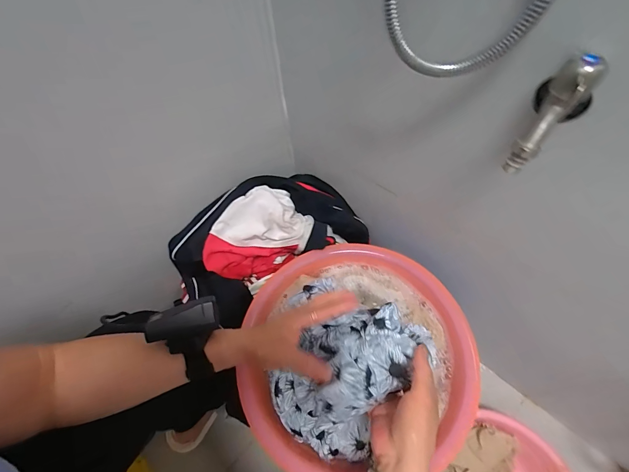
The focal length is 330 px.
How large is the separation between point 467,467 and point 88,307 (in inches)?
29.89

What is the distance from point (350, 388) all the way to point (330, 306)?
0.088 m

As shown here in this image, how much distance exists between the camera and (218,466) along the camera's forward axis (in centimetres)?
67.0

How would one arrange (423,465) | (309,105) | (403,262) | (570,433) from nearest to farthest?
1. (423,465)
2. (403,262)
3. (309,105)
4. (570,433)

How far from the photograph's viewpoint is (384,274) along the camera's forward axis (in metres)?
0.569

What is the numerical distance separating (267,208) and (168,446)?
0.546 meters

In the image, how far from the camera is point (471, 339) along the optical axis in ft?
1.537

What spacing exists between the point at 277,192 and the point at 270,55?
8.74 inches

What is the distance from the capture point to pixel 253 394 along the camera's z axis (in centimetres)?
47.9

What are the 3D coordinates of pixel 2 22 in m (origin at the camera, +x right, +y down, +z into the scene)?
(-0.285, -0.195, 0.298)

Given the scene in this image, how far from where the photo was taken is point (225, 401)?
0.647m

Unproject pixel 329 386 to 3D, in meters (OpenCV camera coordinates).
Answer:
(0.016, 0.162, 0.351)

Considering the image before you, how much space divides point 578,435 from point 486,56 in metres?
0.756

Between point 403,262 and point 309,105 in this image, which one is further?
point 309,105

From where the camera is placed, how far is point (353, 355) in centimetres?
36.4

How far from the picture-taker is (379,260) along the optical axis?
0.565m

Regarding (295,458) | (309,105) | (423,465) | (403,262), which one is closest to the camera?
(423,465)

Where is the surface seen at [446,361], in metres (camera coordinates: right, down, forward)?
(0.202, 0.193, 0.500)

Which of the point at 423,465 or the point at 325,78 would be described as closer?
the point at 423,465

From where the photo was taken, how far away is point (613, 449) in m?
0.617

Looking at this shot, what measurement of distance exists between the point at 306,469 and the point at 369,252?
326mm

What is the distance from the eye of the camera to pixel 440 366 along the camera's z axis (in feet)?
1.620

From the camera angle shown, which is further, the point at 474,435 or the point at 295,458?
the point at 474,435
